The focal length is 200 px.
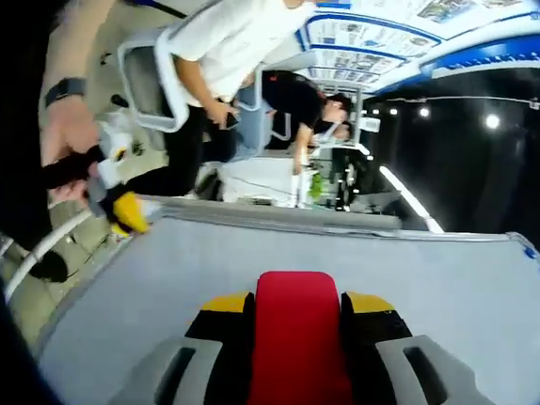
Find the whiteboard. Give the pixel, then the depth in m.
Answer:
[425,279], 0.122 m

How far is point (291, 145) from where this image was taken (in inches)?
83.36

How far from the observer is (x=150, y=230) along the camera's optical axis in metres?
0.208

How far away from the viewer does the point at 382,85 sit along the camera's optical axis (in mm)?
3094

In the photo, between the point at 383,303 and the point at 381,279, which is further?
the point at 381,279

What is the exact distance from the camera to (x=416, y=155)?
8.910 ft

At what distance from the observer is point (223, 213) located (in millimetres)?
234

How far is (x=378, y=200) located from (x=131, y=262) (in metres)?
1.631

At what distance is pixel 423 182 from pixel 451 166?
67.9 cm

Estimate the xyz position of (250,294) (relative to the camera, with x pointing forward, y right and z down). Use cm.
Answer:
(10.7, -1.2, 5.3)

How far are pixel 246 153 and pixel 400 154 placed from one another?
3366mm

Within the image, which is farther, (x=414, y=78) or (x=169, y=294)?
(x=414, y=78)

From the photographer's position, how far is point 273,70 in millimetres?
1213

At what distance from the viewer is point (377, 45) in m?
1.269

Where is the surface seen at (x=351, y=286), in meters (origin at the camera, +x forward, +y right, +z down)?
(0.132, 0.060, 0.063)

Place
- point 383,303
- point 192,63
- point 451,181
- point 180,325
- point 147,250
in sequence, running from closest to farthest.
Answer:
point 383,303, point 180,325, point 147,250, point 192,63, point 451,181

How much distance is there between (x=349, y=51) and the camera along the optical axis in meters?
1.623

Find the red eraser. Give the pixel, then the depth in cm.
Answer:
(296,354), 7.3 cm

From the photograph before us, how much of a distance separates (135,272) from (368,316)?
18.5 cm
